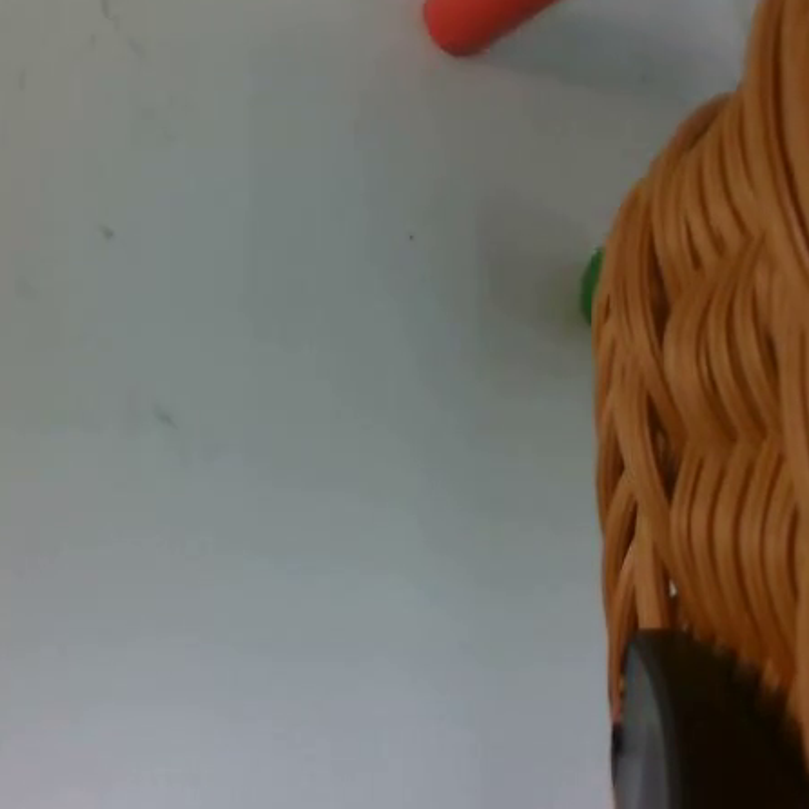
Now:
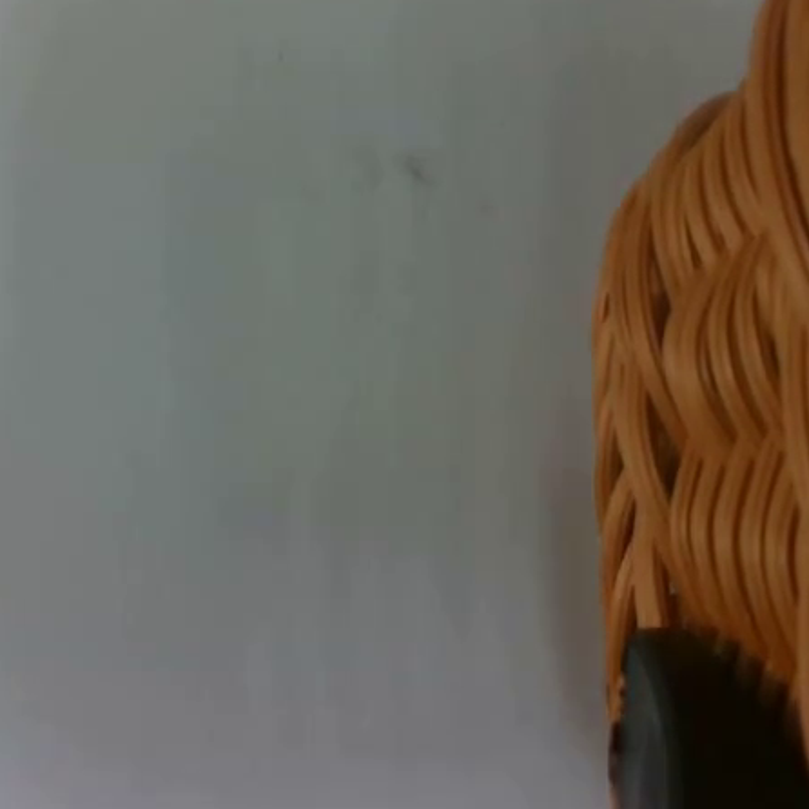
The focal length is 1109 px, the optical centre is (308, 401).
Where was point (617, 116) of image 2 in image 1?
[315, 380]
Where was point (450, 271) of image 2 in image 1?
[184, 472]
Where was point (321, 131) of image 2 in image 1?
[106, 371]
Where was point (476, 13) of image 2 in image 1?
[224, 303]
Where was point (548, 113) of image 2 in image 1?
[267, 373]
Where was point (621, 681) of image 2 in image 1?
on the gripper
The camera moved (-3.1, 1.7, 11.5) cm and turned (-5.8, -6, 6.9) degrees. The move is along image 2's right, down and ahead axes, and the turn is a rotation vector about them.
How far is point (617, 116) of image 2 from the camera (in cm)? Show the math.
In image 1: (315, 380)
Lens distortion: small
Corrected for the turn = (315, 380) rotated by (5.8, 6, -6.9) degrees = (422, 259)
Disparity in x = 422 − 617 = -195 px
Pixels from centre = 422 − 308 = 114 px
Depth = (focal length × move right − pixels from centre × move ahead) ÷ disparity = (1109 × (-3.1) − 114 × 11.5) ÷ (-195) = (-3437.9 − 1311) ÷ (-195) = -4748.9 ÷ (-195) = 24.4 cm
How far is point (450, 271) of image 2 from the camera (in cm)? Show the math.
In image 1: (184, 472)
Lens distortion: small
Corrected for the turn = (184, 472) rotated by (5.8, 6, -6.9) degrees = (303, 367)
Disparity in x = 303 − 450 = -147 px
Pixels from centre = 303 − 308 = -5 px
Depth = (focal length × move right − pixels from centre × move ahead) ÷ disparity = (1109 × (-3.1) − (-5) × 11.5) ÷ (-147) = (-3437.9 − (-57.5)) ÷ (-147) = -3380.4 ÷ (-147) = 23.0 cm
